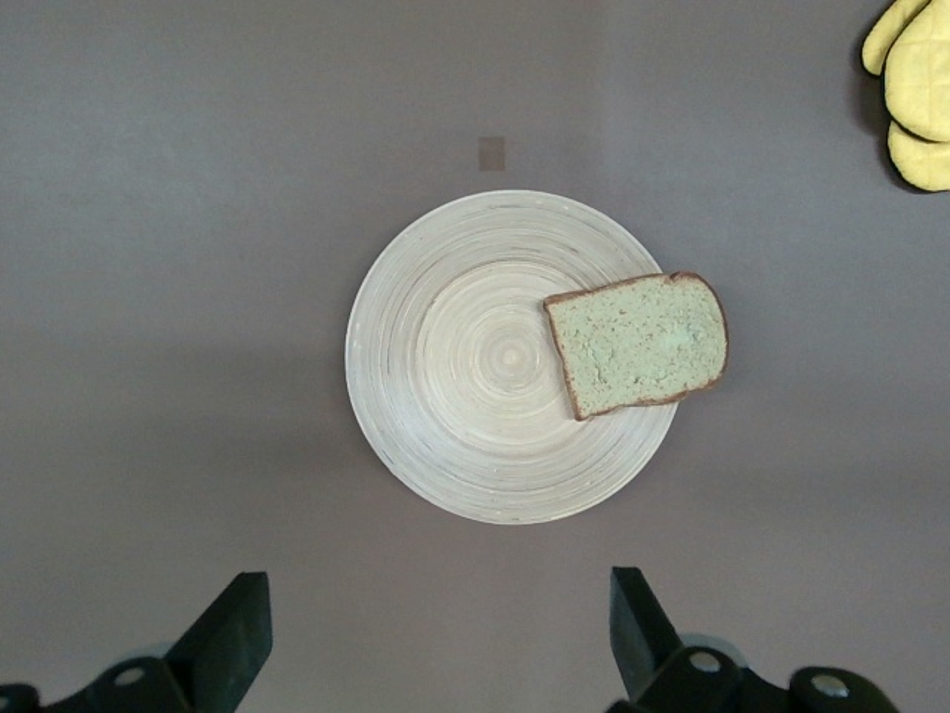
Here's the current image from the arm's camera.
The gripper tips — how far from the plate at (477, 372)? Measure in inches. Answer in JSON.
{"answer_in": 15.1}
